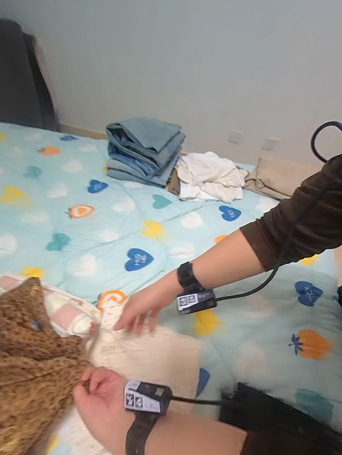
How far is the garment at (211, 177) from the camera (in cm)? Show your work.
Edges: (176, 173), (247, 173)
Actual span ~ 32.0 cm
Span in pixels = 247 - 176 = 71 px
Focal length ~ 190 px
Depth = focal length * actual span / span in pixels = 190 * 32.0 / 71 = 85.6 cm
